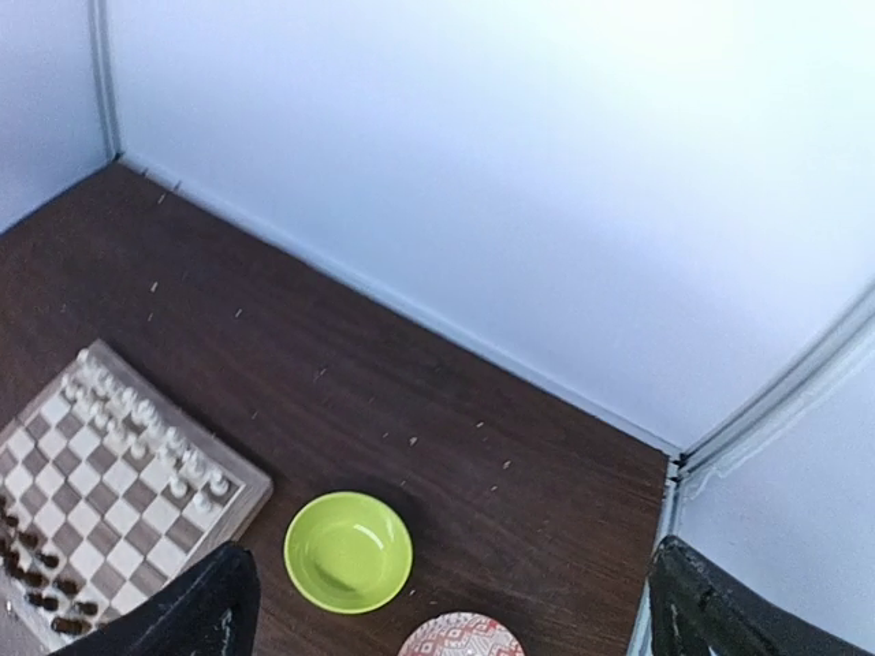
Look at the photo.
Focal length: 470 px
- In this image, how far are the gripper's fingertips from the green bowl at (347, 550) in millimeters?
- about 363 millimeters
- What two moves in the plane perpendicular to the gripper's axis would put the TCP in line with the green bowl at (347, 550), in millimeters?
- left by 95 millimeters / down by 272 millimeters
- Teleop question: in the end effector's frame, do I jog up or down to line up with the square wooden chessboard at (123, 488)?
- down
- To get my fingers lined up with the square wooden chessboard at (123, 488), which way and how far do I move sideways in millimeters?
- left by 317 millimeters
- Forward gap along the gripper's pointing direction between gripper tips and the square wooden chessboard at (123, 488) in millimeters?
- about 203 millimeters
